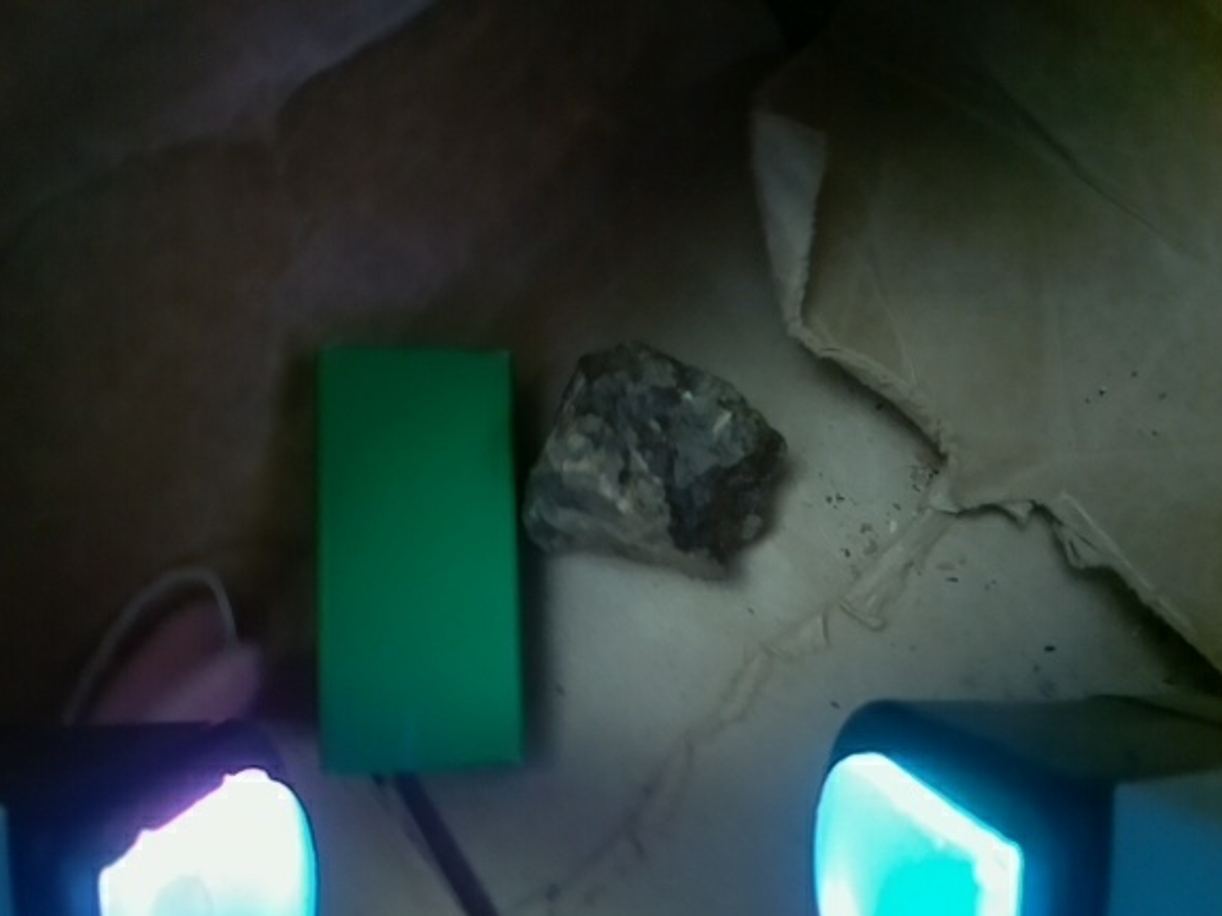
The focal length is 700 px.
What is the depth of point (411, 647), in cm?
9.7
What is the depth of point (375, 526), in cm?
9.8
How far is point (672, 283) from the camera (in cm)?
11.8
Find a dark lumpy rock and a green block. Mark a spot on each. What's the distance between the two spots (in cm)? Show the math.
Dark lumpy rock: pixel (653, 455), depth ≈ 8.9 cm
Green block: pixel (421, 557), depth ≈ 9.9 cm
Difference across the image ≈ 3.4 cm
Depth difference = 9.9 - 8.9 = 1.0 cm
Distance = √(difference across the image² + depth difference²) = √(3.4² + 1.0²) = 3.5 cm
